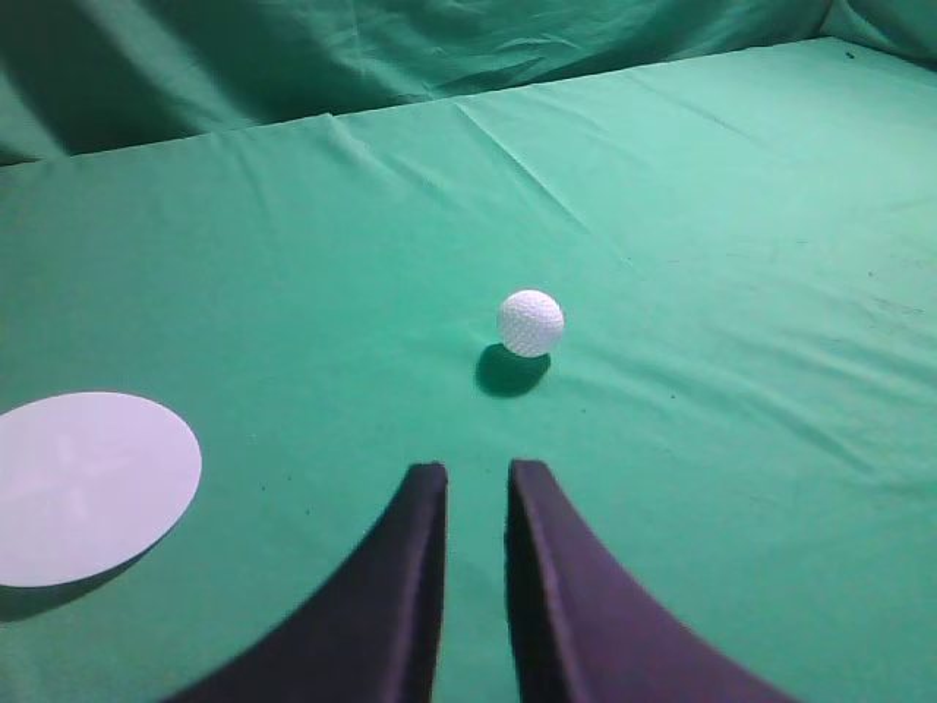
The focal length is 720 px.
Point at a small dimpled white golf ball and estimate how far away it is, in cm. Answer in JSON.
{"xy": [532, 322], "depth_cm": 41.0}
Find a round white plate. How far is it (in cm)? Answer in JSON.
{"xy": [98, 467], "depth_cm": 35.7}
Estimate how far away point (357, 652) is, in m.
0.07
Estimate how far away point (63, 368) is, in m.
0.42
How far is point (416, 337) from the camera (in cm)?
44.9
